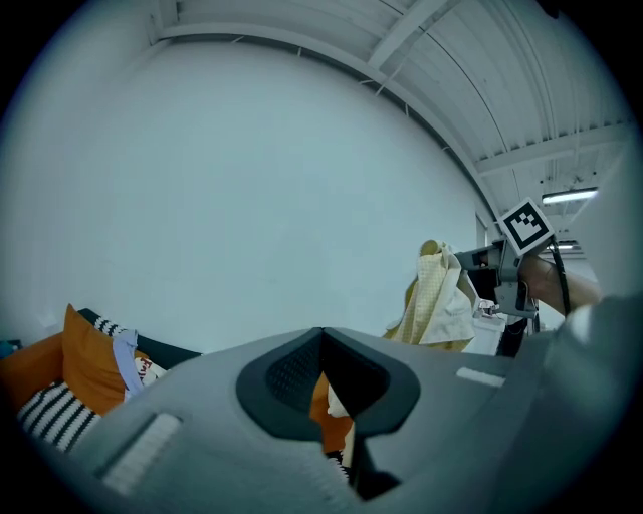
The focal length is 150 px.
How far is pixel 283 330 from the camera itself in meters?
0.626

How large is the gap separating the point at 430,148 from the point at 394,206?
1.025 metres

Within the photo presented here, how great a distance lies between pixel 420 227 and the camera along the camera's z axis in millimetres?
979

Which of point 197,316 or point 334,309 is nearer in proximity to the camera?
point 197,316

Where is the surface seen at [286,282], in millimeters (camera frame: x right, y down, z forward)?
(-144, 124, 639)

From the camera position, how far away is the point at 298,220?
0.666m

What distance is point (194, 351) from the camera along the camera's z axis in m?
0.472

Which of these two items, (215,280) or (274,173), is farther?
(274,173)

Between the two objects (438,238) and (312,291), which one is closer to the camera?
(312,291)

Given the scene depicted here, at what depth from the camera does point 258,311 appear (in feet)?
1.939

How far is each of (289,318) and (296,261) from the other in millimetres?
259

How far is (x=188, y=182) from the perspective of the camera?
1.587ft

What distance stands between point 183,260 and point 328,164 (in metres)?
0.805

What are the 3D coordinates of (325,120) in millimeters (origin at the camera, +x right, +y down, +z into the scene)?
(28, -789, 728)

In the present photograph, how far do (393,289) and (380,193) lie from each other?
1.945ft

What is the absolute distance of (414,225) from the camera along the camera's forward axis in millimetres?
954

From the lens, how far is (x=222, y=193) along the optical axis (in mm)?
543
